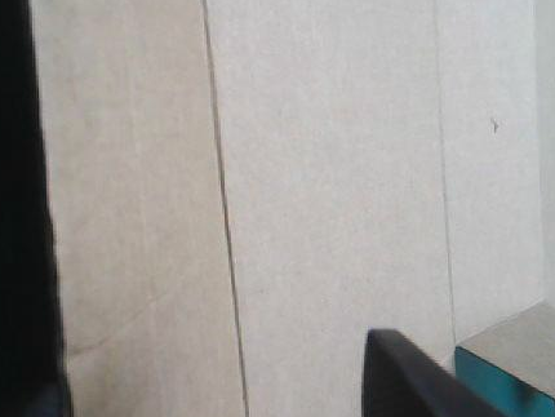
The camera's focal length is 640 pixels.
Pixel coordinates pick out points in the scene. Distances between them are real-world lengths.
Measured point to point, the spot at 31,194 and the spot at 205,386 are 82 mm apart.
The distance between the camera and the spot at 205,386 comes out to 181 mm.
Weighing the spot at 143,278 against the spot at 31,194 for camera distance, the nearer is the spot at 31,194.
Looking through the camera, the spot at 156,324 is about 162 mm away.
